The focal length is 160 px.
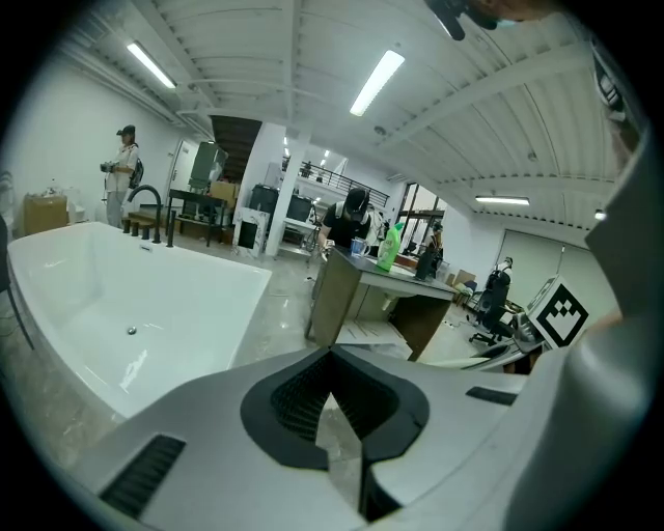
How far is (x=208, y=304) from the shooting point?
38.6 centimetres

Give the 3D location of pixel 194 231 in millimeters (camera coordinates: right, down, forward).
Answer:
(-2819, -703, 2558)

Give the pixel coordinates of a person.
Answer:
(122, 175)

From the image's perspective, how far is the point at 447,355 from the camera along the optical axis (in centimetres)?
141.1

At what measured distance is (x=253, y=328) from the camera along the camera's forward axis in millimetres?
473

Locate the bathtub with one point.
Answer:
(125, 310)

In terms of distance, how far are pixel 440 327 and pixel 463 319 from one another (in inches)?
49.85

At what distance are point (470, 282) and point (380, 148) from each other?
434.9cm

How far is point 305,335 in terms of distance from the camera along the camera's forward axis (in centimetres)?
117.2

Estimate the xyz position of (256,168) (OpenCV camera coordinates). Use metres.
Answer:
(-1.713, -2.212, 3.010)

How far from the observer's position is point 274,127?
2887 mm

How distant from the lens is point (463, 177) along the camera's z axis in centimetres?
258.9

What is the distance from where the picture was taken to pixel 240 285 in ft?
1.818

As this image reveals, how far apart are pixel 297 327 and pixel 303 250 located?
6.663 feet

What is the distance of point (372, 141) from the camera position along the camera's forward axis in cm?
268.8

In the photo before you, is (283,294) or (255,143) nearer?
(283,294)

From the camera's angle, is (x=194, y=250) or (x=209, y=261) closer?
(x=209, y=261)

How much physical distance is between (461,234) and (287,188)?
540.1 cm

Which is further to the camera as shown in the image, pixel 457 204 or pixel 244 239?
pixel 457 204
